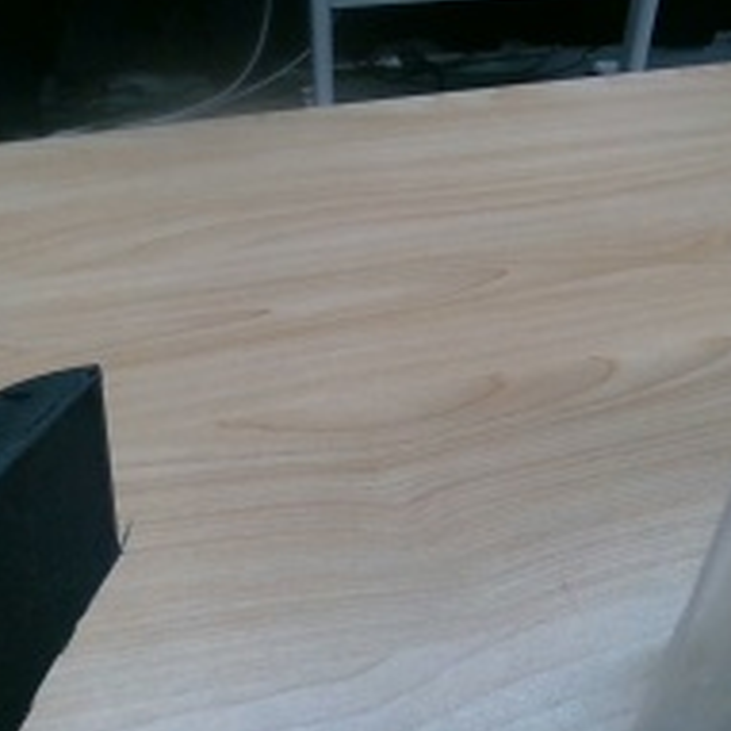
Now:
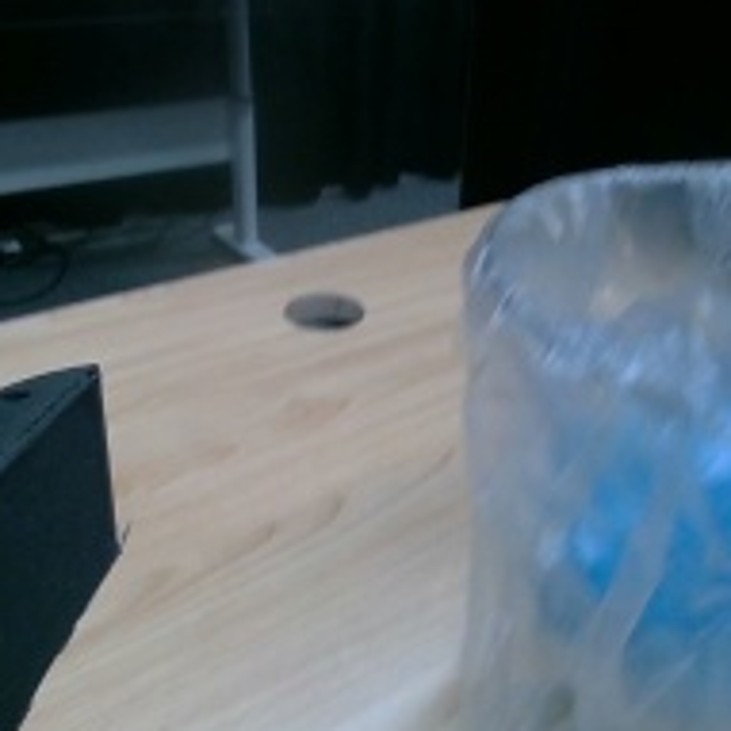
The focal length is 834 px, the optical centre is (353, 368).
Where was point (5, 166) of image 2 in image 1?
out of view
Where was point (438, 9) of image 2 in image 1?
out of view
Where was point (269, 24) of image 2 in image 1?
out of view
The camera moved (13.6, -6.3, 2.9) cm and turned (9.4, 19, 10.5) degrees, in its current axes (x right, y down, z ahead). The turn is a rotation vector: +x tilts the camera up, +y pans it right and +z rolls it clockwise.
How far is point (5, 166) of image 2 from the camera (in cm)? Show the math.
In image 1: out of view, so can't triangulate
Depth by eye ~ 167.4 cm
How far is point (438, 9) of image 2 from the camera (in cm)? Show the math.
In image 1: out of view, so can't triangulate
Depth by eye ~ 235.9 cm
